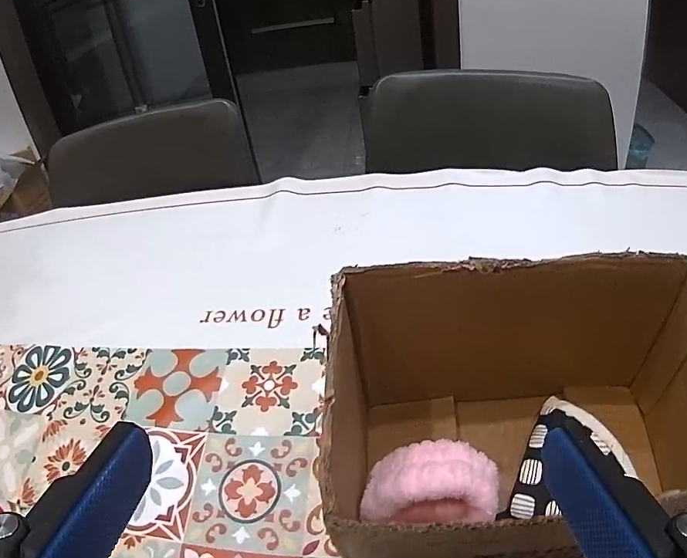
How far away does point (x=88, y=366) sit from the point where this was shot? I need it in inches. 17.8 in or so.
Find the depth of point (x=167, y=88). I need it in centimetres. Somewhere near 153.7 cm.
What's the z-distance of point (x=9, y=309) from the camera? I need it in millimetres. The depth is 544 mm.
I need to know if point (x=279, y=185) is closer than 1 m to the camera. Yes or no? yes
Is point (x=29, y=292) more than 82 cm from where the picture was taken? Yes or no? no
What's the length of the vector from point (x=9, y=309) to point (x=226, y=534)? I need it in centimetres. roughly 47.1 cm
